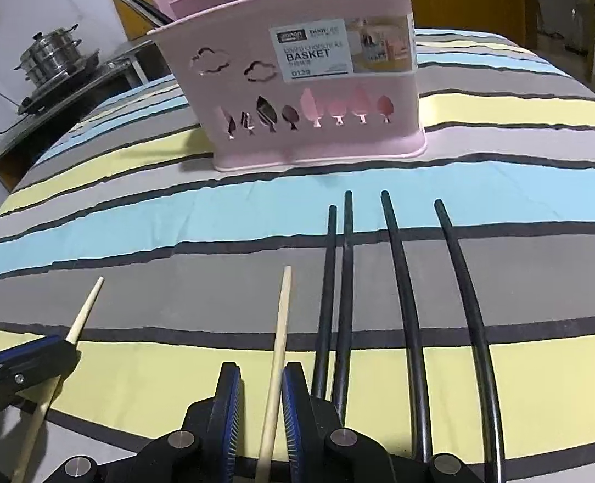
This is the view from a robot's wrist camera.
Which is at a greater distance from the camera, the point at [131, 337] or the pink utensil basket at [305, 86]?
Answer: The farther one is the pink utensil basket at [305, 86].
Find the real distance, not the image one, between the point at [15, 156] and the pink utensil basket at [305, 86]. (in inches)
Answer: Close to 60.0 inches.
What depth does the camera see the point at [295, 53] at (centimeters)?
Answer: Around 16.1 centimeters.
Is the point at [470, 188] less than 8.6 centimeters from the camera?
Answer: No.
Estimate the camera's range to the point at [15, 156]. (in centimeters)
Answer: It's 105.5 centimeters away.
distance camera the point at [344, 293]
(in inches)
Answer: 5.5 inches.
